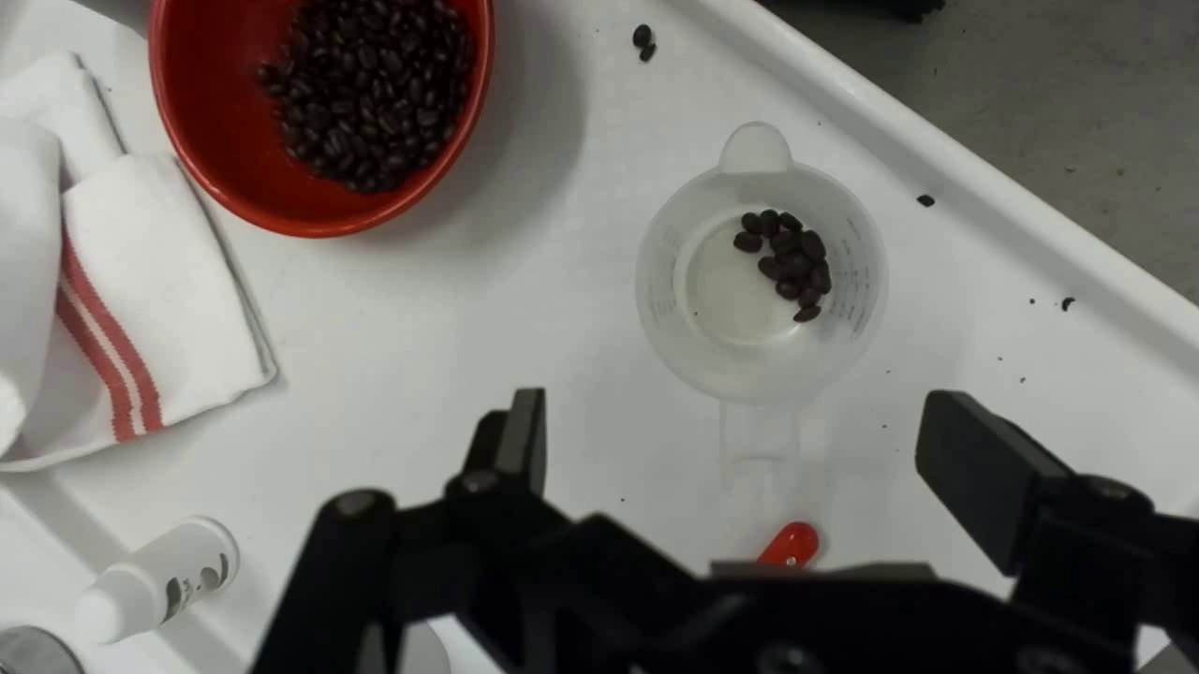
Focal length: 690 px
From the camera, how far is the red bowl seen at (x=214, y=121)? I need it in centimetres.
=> 32.8 centimetres
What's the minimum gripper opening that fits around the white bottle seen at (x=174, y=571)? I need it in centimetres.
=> 3.8 centimetres
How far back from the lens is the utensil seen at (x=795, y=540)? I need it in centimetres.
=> 31.1 centimetres
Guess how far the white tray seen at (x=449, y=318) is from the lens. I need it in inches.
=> 13.6 inches
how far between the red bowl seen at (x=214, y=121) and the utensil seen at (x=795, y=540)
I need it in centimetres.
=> 33.5 centimetres
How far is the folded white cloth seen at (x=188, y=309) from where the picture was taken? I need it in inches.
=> 14.3 inches
